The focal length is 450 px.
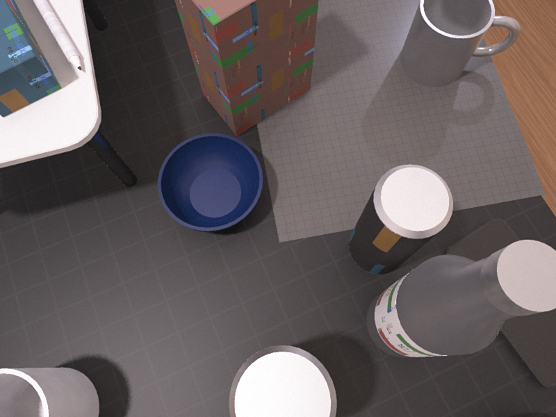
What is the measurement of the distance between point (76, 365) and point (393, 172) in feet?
1.04

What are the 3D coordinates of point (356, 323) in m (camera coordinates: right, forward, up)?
(0.071, 0.407, -0.103)

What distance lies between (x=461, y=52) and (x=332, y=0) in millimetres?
171

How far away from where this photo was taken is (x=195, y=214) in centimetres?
43.5

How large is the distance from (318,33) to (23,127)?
0.32m

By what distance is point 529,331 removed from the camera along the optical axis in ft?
1.29

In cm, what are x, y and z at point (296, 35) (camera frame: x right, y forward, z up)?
(1.6, 38.7, 14.8)

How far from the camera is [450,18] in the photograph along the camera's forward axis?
0.48 metres

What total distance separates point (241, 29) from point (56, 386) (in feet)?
0.97

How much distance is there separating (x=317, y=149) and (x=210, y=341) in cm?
21.3

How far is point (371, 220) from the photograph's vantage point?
1.054ft

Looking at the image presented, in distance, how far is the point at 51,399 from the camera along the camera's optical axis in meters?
0.32

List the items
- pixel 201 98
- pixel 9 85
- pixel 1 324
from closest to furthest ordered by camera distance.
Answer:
pixel 9 85, pixel 1 324, pixel 201 98

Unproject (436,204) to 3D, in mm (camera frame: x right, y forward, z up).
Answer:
(105, 301, 3)

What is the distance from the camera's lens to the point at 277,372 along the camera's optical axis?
0.918 ft

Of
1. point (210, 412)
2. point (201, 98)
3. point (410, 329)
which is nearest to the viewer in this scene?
point (410, 329)

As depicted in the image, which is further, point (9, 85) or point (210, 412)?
point (210, 412)

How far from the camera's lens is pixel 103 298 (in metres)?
0.42

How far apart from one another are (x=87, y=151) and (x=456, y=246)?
0.37m

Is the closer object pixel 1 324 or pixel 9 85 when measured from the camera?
pixel 9 85

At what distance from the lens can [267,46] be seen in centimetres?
37.5

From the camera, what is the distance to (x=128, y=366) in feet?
1.31

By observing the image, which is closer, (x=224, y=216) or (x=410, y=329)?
(x=410, y=329)
